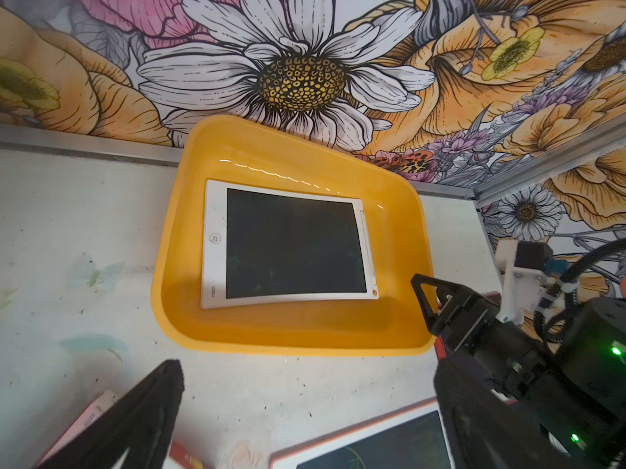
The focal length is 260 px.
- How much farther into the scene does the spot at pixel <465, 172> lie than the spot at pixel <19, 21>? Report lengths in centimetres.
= 37.2
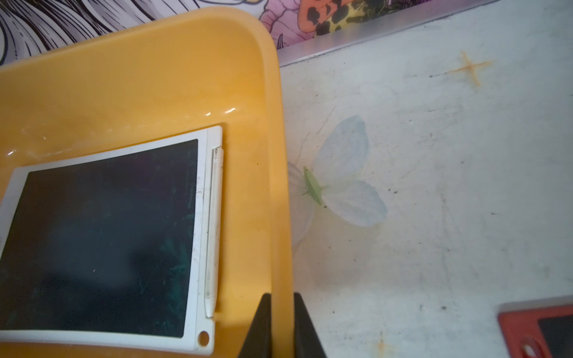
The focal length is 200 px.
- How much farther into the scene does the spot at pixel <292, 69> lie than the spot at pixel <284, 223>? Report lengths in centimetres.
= 11.2
